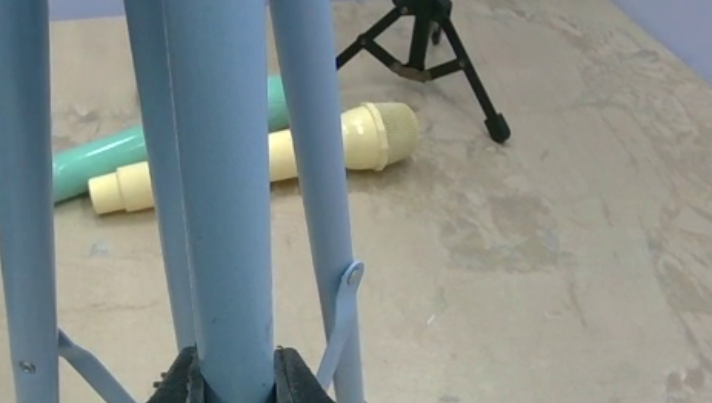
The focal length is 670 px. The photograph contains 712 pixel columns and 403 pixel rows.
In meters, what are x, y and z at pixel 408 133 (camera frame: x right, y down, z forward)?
(0.035, -0.048, 0.483)

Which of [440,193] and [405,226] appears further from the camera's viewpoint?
[440,193]

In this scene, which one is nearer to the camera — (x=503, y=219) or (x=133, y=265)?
(x=133, y=265)

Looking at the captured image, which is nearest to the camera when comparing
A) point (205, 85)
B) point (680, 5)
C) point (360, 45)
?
point (205, 85)

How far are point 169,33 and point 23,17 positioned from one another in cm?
3.8

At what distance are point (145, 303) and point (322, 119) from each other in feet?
0.936

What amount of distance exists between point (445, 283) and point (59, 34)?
1.497 ft

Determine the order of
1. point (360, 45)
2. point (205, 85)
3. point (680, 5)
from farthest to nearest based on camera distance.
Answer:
point (680, 5)
point (360, 45)
point (205, 85)

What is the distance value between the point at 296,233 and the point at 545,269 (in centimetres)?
16.0

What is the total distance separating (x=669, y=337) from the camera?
0.412 metres

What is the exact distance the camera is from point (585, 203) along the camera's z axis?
495mm

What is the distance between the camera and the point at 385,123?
18.66 inches

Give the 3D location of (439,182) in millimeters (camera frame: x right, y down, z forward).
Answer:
(58, -14, 499)

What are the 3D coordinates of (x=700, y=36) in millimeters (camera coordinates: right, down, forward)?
(304, -148, 647)

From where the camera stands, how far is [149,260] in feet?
1.364

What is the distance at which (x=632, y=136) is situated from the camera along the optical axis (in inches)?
22.20

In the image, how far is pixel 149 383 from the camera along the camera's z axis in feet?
1.148

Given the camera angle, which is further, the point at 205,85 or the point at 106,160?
the point at 106,160

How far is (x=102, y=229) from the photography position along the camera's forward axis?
0.433m

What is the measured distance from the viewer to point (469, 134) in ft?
1.795

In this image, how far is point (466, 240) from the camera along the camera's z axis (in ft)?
1.498

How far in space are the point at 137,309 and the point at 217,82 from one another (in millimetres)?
331

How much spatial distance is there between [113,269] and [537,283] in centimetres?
26.6
